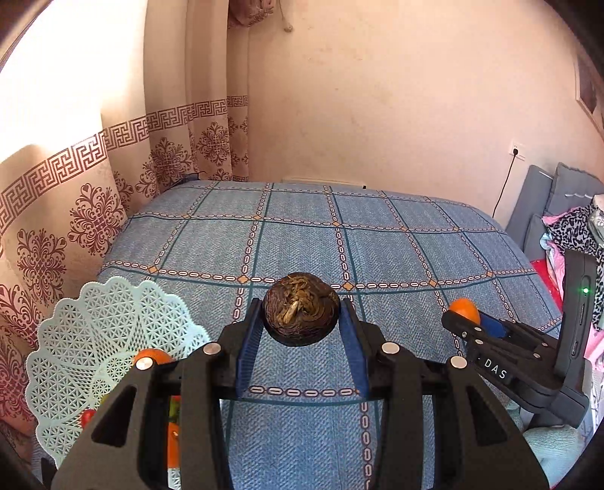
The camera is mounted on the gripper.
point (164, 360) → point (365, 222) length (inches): 14
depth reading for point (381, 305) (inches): 10
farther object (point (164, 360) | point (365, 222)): point (365, 222)
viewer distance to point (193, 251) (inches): 12
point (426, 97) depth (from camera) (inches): 32
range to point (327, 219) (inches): 15
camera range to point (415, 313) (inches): 10
